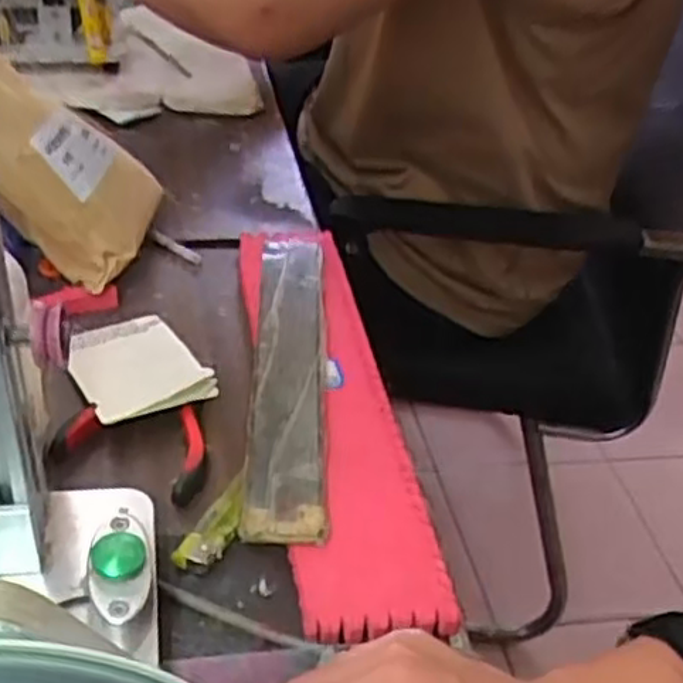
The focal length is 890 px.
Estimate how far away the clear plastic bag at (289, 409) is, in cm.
54.3
